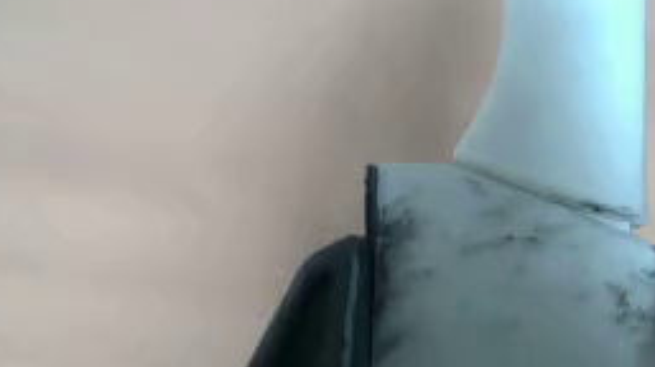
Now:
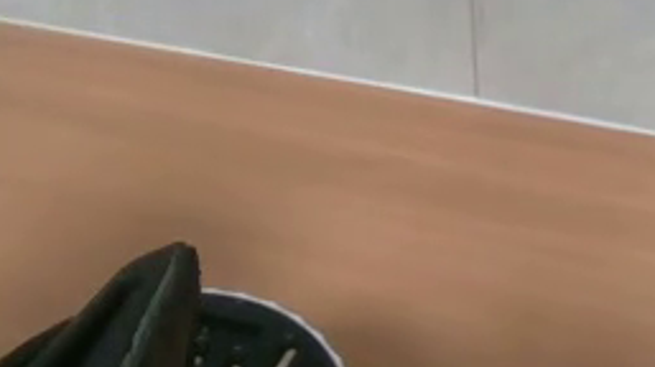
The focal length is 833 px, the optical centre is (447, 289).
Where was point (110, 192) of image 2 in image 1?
out of view
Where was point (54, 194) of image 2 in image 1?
out of view
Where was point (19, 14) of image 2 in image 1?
out of view
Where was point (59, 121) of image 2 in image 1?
out of view
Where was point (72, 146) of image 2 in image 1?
out of view
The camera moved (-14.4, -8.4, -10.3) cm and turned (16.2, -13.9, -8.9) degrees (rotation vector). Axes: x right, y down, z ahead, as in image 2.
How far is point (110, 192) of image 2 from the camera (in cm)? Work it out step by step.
Match in image 1: out of view, so can't triangulate
Depth ≈ 69.3 cm
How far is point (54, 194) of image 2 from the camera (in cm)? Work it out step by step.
Match in image 1: out of view, so can't triangulate
Depth ≈ 70.6 cm
